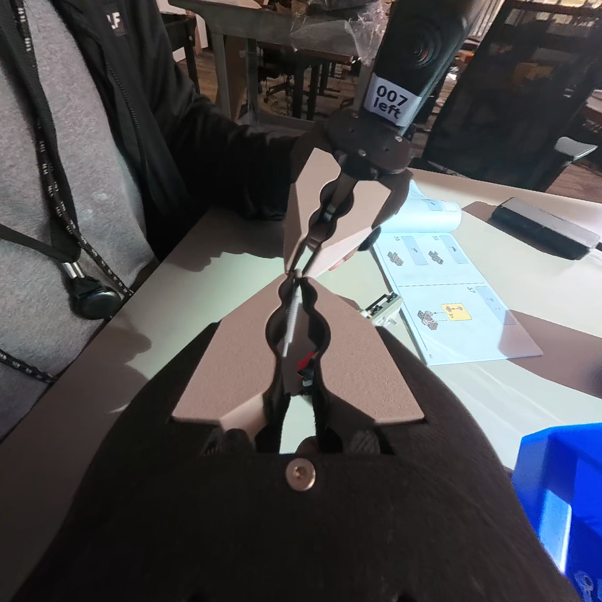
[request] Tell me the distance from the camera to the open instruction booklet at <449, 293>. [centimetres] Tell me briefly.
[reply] The open instruction booklet at <449, 293> sits about 29.4 cm away.
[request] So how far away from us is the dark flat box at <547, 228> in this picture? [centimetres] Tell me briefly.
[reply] Its depth is about 36.2 cm.
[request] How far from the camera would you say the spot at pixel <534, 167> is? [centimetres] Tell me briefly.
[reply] Roughly 100.3 cm from the viewpoint.
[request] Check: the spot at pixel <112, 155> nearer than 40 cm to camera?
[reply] Yes.
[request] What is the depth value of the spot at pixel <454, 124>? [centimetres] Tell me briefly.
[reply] 114.0 cm.
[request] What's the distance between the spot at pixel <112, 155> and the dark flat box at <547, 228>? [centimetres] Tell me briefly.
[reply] About 54.0 cm apart.
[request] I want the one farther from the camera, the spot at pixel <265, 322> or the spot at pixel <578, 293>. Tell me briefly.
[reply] It would be the spot at pixel <578, 293>.
